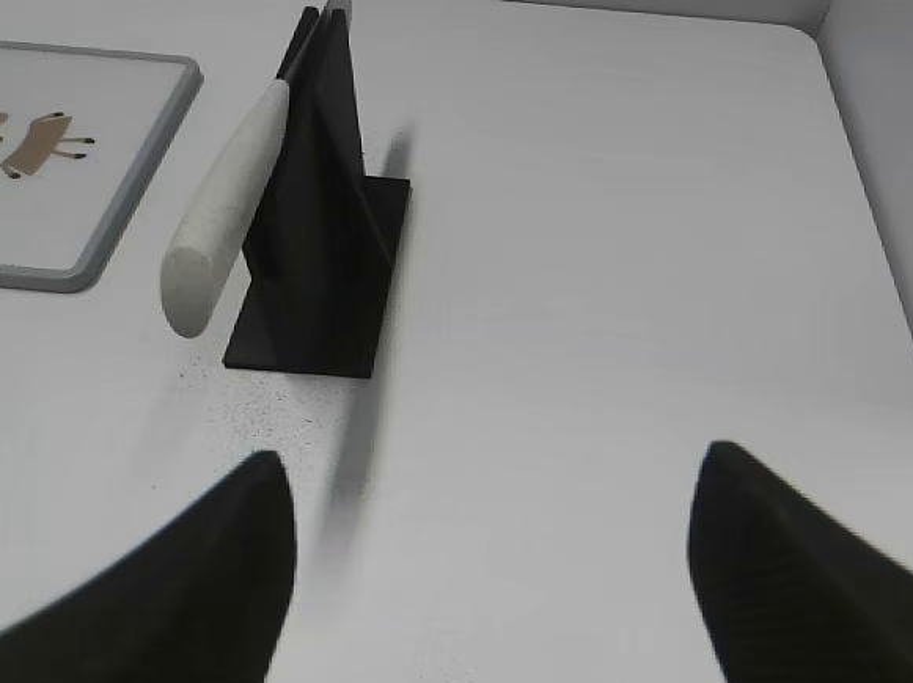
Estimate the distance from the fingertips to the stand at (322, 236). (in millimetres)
Around 297mm to the stand at (322, 236).
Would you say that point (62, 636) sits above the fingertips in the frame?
No.
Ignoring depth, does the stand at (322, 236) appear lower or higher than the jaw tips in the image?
In the image, the stand at (322, 236) appears higher than the jaw tips.
